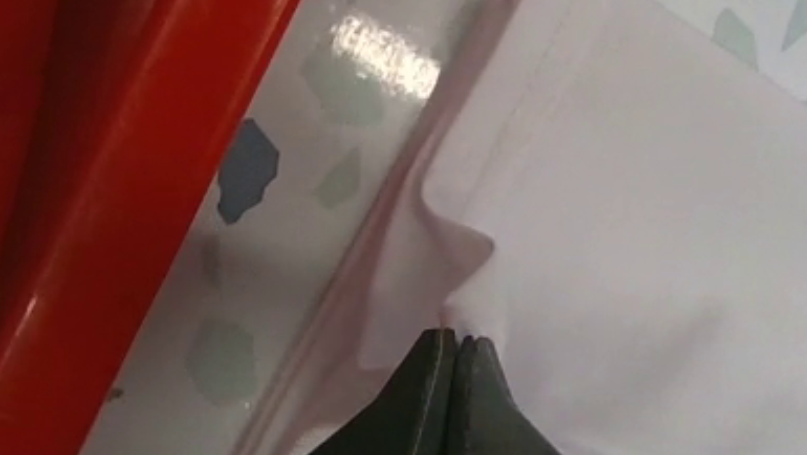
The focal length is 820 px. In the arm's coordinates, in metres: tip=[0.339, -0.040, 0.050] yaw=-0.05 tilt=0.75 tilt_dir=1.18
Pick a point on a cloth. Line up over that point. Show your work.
Cloth: pixel (751, 330)
Going straight down, the gripper lands at: (410, 298)
Error right in the picture ≈ 0.093 m
Error up in the picture ≈ -0.015 m
Picture right, in the arm's axes = (cos(yaw), sin(yaw)) = (cos(-0.05), sin(-0.05)) = (0.999, -0.050)
Picture up, in the arm's axes = (-sin(yaw), cos(yaw)) = (0.050, 0.999)
Move = error right × picture right + error up × picture up = 0.093 × (0.999, -0.050) + (-0.015) × (0.050, 0.999) = (0.092, -0.020) m
New position = tip + move = (0.339, -0.040) + (0.092, -0.020) = (0.431, -0.060) m
Distance to move = √(0.092² + (-0.020)²) = 0.094 m
Lined up before moving (within 0.02 m)? 0.094 ≥ 0.02, so no
